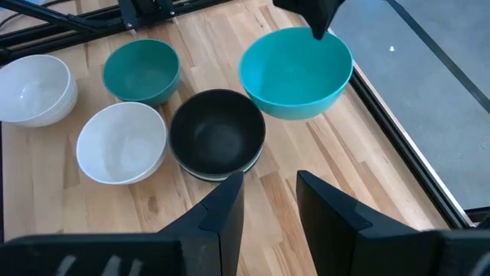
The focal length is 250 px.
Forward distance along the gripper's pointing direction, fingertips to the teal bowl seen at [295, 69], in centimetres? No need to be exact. 29
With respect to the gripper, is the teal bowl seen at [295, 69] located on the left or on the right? right
